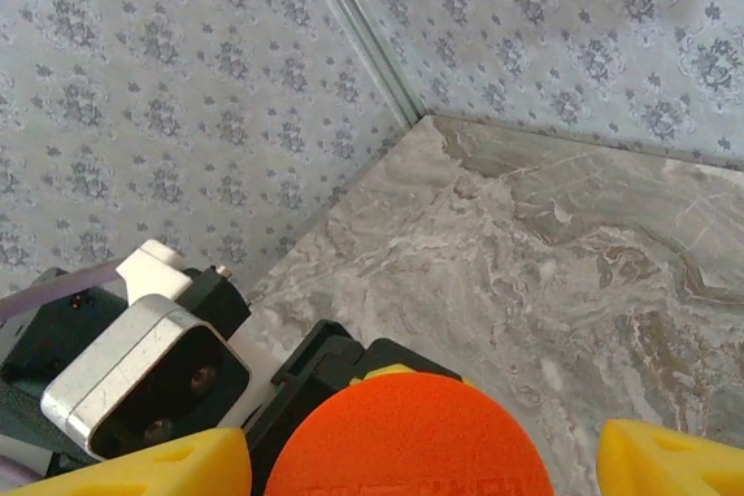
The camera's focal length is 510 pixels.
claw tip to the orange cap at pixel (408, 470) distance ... 0.3 in
